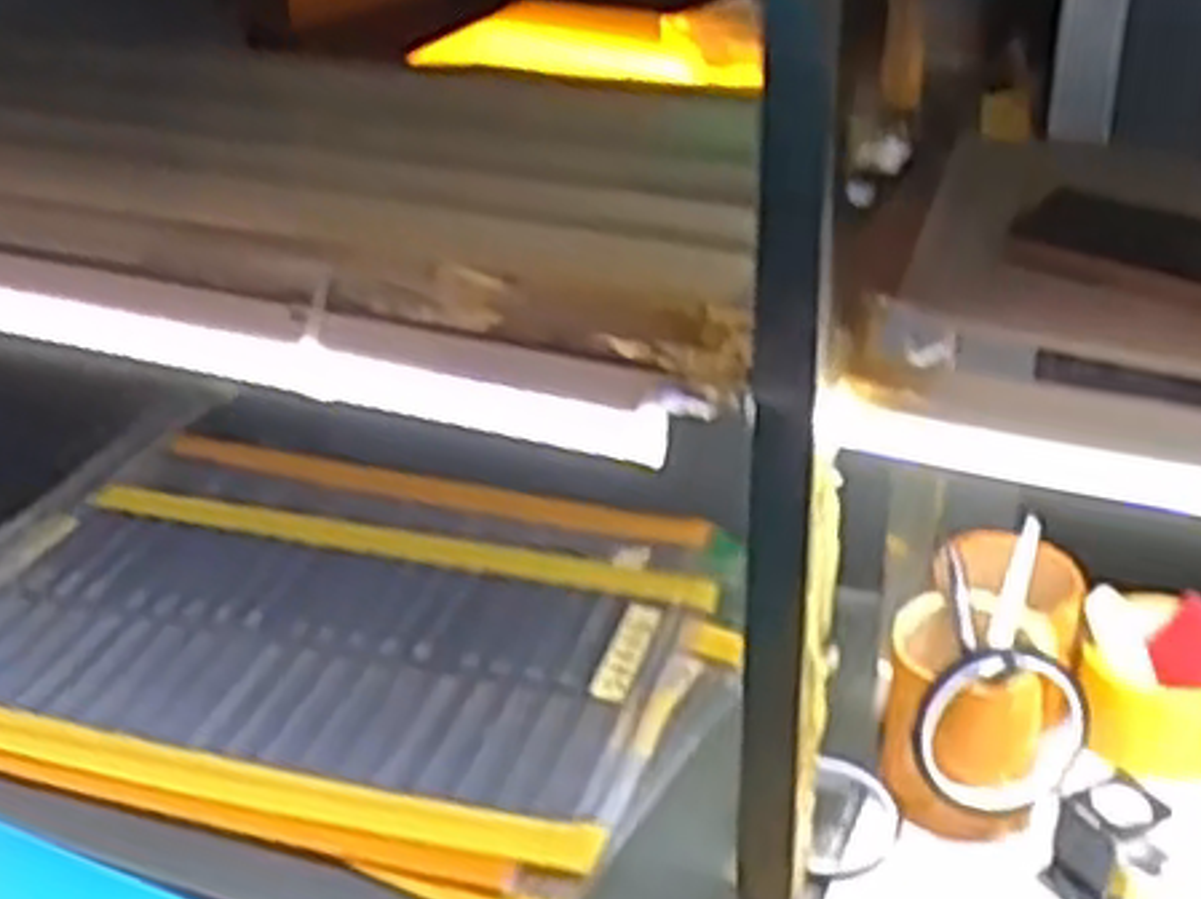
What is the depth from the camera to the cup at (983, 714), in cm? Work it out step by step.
Opposite edges: (945, 596), (945, 839)
True size across the line of sight ≈ 12.7 cm
Size in the image = 839 - 596 = 243 px
Focal length ≈ 1560 px
Depth = focal length · true size / size in the image = 1560 · 12.7 / 243 = 81.5 cm
